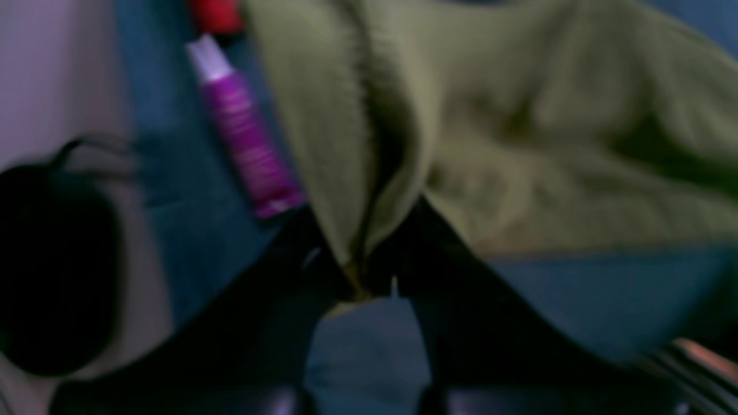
In this image, the depth of the purple tube at [275, 192] is roughly 15.8 cm.
The purple tube at [275, 192] measures 1.9 cm across.
